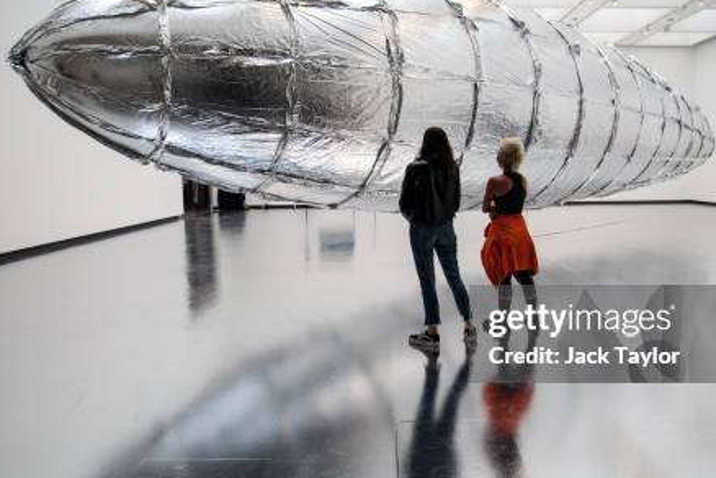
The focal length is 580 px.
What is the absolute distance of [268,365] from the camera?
367 cm

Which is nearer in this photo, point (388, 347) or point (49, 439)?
point (49, 439)

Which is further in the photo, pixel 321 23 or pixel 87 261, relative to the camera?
pixel 87 261

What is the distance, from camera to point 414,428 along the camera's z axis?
274 cm

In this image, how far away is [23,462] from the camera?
2.52 metres

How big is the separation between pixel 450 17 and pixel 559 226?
9.58 metres

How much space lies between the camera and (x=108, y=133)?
319 centimetres

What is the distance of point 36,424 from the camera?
9.40 ft

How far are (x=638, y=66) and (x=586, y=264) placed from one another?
8.13 feet

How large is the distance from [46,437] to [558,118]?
3814 mm

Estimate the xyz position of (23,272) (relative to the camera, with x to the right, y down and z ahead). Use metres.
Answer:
(-4.05, 0.40, 7.16)

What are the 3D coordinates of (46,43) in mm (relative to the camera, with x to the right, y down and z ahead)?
(-1573, -990, 2950)

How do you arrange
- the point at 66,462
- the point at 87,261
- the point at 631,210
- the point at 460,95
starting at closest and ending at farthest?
1. the point at 66,462
2. the point at 460,95
3. the point at 87,261
4. the point at 631,210

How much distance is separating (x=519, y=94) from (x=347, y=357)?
7.09ft

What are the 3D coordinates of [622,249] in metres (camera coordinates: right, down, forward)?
(3.89, 0.15, 8.35)

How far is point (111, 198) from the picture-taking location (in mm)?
11428

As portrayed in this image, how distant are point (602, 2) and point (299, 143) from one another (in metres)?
11.3

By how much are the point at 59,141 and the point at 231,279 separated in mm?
4977

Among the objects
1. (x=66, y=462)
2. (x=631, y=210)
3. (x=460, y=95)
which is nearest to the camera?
(x=66, y=462)

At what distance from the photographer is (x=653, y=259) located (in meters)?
7.40

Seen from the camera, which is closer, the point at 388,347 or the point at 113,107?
the point at 113,107

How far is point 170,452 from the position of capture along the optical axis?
257 cm

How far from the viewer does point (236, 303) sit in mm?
5334
